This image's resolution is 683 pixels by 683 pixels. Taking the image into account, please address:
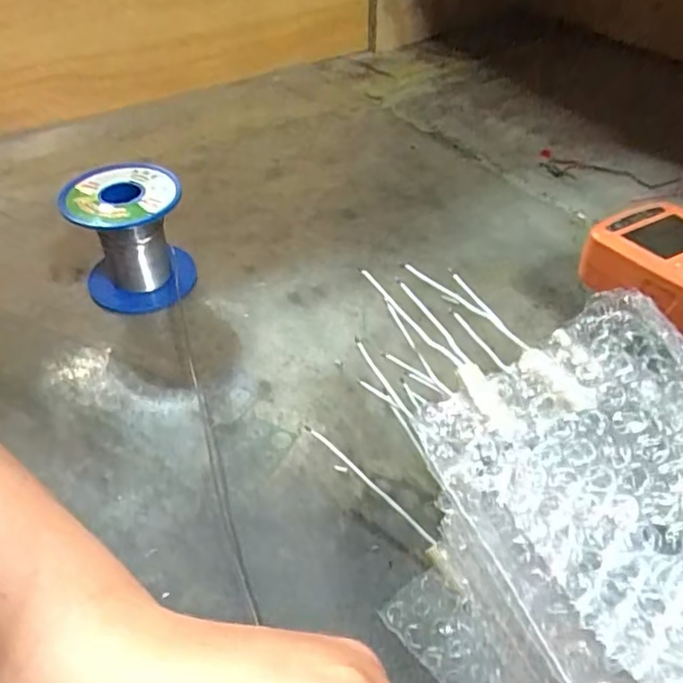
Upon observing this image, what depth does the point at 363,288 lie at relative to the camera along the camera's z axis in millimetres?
379

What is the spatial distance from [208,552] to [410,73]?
0.552 meters

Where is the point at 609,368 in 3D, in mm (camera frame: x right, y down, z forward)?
(78, 8, 173)

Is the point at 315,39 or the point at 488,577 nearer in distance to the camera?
the point at 488,577

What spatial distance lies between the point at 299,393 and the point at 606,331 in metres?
0.172

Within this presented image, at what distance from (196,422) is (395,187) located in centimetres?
25.5

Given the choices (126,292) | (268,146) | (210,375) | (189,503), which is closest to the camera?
(189,503)

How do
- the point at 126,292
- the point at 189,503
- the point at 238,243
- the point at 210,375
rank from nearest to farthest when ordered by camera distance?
the point at 189,503, the point at 210,375, the point at 126,292, the point at 238,243

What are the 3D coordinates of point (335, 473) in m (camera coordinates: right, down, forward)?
(-0.003, 0.062, 0.278)

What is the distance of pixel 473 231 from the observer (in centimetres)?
41.7

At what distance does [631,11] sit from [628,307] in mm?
692

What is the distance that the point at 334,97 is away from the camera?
22.91 inches

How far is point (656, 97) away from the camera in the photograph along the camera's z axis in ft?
2.313

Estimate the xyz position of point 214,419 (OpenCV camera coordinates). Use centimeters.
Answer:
(-6.4, 3.9, 29.9)

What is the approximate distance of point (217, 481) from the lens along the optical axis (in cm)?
27.5

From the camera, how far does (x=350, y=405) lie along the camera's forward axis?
0.308 metres

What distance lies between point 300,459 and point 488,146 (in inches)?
13.70

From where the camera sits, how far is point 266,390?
314mm

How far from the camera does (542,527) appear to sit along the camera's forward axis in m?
0.155

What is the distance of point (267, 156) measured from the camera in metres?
0.498

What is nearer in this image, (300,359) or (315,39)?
(300,359)

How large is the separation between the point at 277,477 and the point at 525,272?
8.70 inches

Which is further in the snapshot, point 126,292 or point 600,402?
point 126,292
